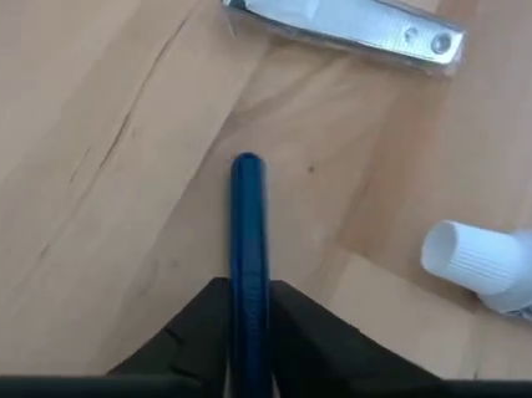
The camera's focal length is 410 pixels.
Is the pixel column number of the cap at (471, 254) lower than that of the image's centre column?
no
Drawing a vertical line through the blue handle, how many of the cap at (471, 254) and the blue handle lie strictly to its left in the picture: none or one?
none
